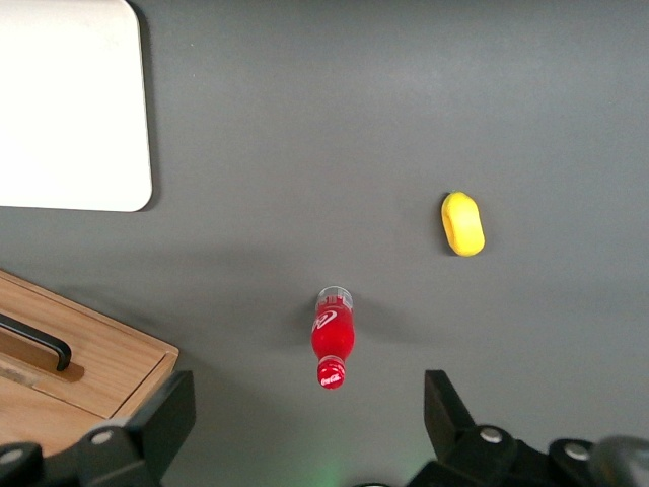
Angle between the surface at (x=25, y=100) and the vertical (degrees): 90
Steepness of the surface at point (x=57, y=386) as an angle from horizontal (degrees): 88
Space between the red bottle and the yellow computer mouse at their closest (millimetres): 149
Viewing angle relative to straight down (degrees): 15
